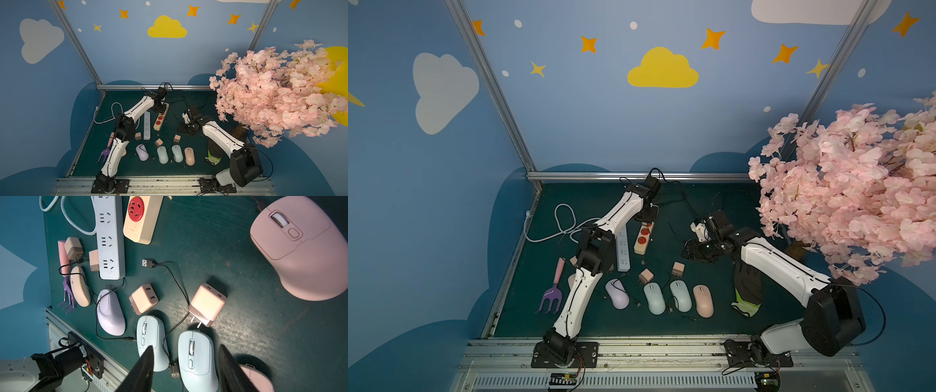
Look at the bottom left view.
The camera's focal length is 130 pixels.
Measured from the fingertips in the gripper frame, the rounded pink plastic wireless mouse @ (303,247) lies 110 millimeters to the right, 60 millimeters up and 63 millimeters forward.
